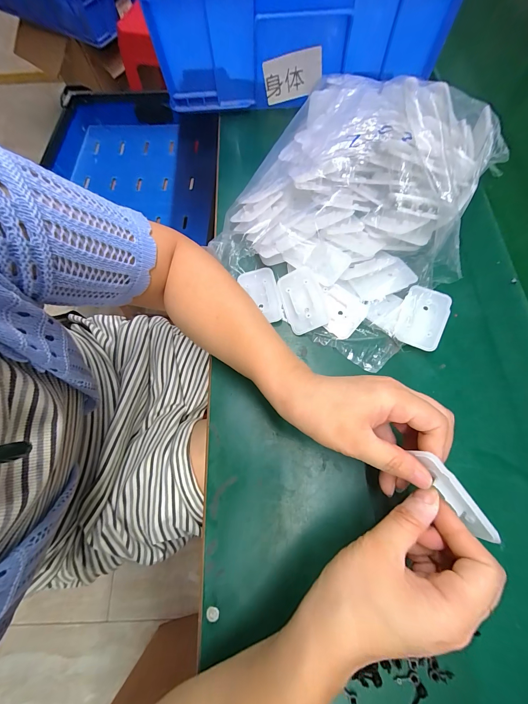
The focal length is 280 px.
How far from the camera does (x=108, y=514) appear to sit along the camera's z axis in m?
0.311

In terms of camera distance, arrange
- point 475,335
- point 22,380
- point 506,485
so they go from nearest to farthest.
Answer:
point 22,380 < point 506,485 < point 475,335

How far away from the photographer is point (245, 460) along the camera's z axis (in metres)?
0.254

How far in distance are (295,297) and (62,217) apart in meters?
0.205

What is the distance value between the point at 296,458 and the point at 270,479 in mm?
31

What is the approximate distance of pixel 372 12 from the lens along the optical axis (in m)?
0.369

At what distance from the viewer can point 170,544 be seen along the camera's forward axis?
348 mm

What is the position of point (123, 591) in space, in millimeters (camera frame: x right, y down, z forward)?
(-431, 743, 833)

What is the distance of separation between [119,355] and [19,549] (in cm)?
26.5

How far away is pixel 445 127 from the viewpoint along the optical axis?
0.299 m

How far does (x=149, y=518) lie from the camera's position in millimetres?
316

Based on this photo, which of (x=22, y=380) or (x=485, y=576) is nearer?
(x=485, y=576)

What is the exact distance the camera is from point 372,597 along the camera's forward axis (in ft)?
0.473

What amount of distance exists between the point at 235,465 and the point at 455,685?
224 mm

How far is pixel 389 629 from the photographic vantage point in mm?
136

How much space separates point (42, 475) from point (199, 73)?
1.714ft

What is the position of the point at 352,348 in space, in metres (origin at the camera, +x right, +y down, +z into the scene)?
(0.094, -0.002, 0.286)

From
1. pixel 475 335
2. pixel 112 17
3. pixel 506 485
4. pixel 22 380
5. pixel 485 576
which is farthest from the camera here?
pixel 112 17

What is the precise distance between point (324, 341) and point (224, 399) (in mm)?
121

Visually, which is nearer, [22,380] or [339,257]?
[22,380]

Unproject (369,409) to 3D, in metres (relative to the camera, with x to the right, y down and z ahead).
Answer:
(0.069, 0.038, 0.176)

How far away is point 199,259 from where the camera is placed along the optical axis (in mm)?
265

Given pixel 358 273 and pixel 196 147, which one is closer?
pixel 358 273
